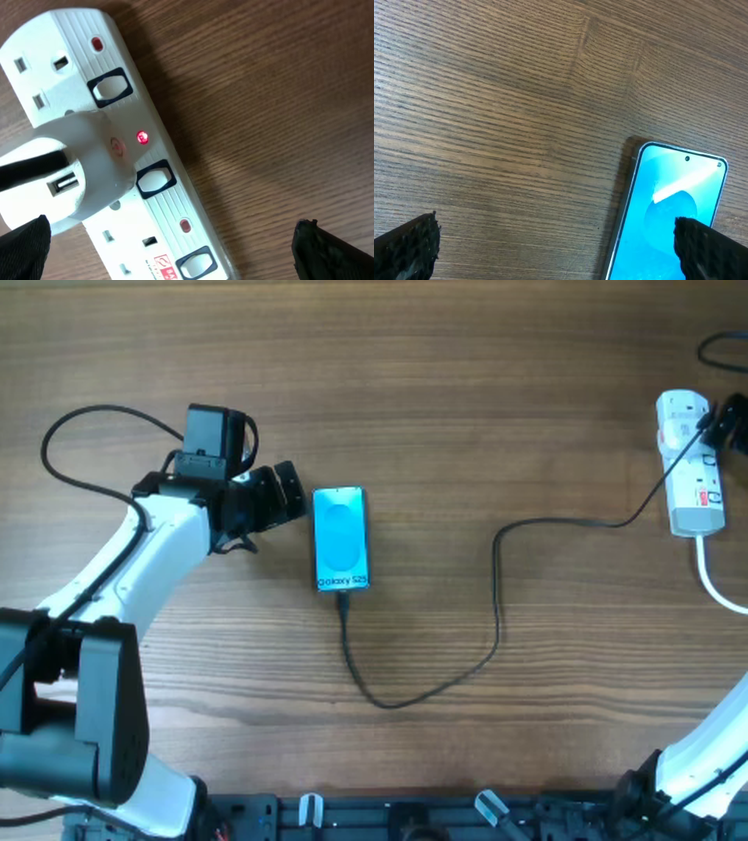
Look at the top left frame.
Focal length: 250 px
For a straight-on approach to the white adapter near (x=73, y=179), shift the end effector 41 mm to the left and 13 mm up.
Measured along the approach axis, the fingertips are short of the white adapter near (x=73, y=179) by 16 mm.
